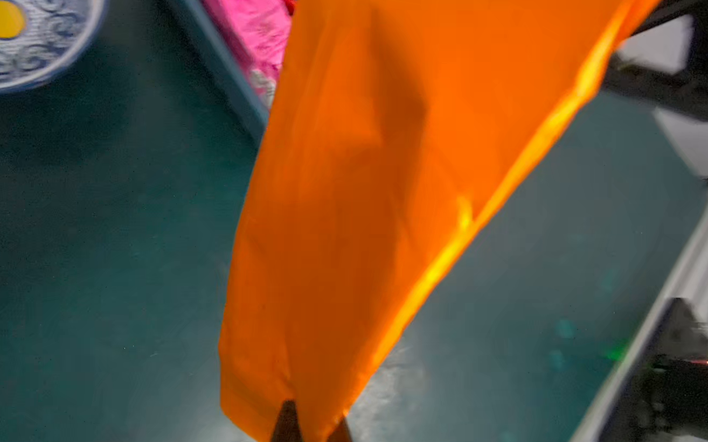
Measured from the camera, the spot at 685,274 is 0.453m away.
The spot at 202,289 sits 0.221m from the camera.
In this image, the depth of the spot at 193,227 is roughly 0.223m.
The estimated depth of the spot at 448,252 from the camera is 0.058m.
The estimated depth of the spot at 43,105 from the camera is 0.195m.
